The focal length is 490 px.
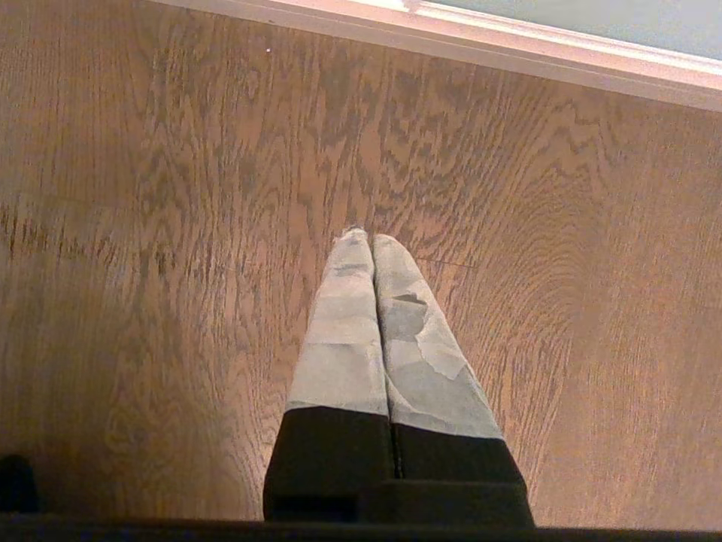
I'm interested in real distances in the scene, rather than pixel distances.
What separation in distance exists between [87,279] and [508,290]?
0.470 metres

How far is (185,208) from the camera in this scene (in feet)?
1.686

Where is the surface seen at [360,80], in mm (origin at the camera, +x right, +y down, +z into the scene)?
(-2, -202, 520)

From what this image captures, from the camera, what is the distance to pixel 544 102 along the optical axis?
21.45 inches

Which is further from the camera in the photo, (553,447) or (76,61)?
(553,447)

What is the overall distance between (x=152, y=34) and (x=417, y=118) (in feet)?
0.958

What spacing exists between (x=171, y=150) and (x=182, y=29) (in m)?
0.124

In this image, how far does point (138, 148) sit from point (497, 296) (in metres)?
0.428

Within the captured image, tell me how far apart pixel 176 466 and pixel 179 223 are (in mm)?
280

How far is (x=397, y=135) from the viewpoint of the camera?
1.742ft

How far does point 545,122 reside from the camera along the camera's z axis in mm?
548

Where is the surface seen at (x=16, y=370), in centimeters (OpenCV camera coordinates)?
(-38.6, 11.2, 51.3)

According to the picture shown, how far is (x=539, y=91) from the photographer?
0.543 meters

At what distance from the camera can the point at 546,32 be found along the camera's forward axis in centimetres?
45.3

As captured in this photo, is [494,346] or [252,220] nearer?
[252,220]

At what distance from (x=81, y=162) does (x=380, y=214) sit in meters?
0.326

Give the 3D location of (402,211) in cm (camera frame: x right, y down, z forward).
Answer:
(4.4, -6.6, 54.1)

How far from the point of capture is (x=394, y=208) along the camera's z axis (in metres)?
0.540

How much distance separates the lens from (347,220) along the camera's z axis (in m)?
0.534

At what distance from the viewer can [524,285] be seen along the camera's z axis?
569mm
